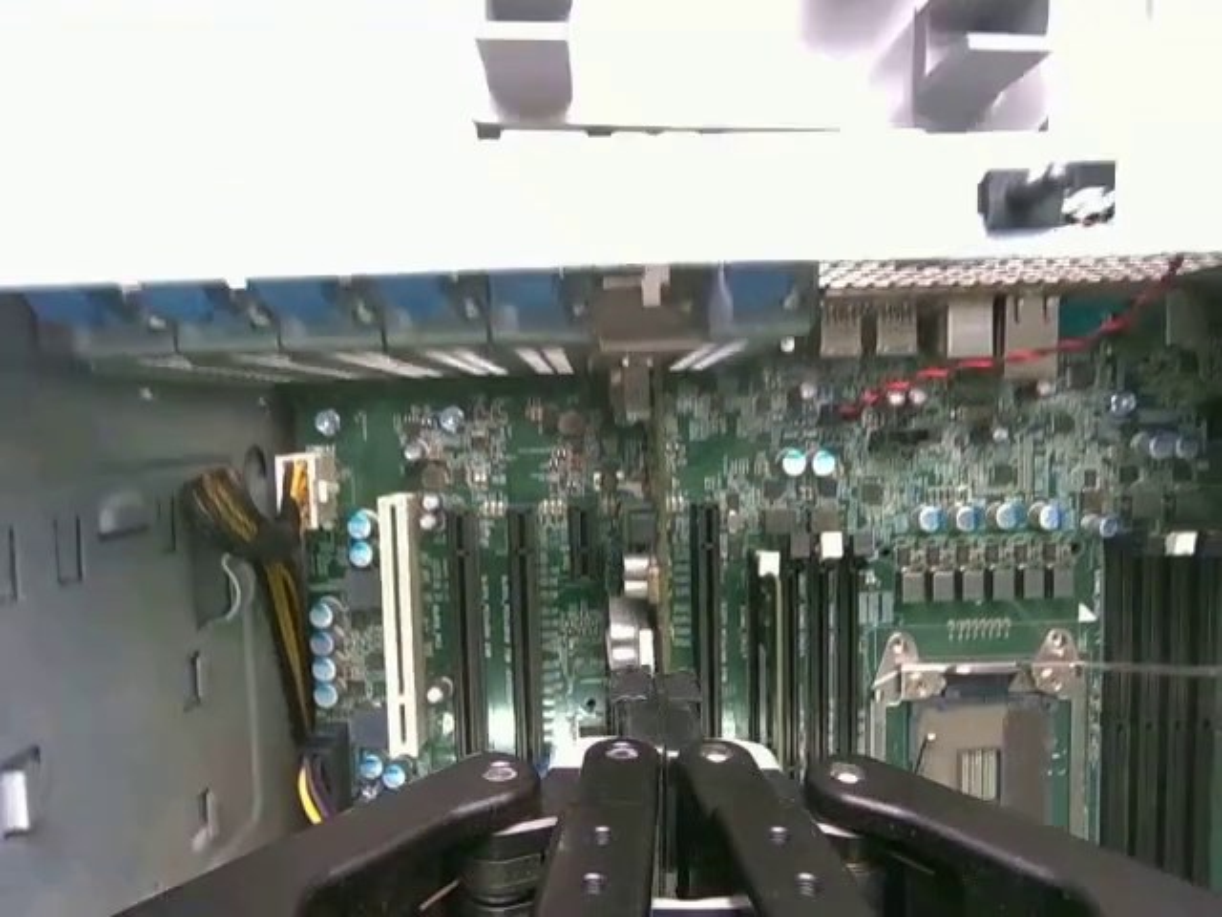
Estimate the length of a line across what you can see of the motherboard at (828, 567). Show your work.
Physical size ≈ 27.8 cm
Endpoints: (308, 567), (1116, 567)
Apparent size = 1116 − 308 = 808 px
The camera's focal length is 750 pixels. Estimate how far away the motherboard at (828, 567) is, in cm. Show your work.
Distance from the camera = focal length × physical size ÷ apparent size = 750 × 27.8 ÷ 808 = 25.8 cm
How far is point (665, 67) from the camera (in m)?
0.26
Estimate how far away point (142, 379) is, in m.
0.18
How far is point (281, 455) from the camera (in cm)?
25.2
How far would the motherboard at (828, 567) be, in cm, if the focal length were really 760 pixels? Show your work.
Distance from the camera = focal length × physical size ÷ apparent size = 760 × 27.8 ÷ 808 = 26.1 cm
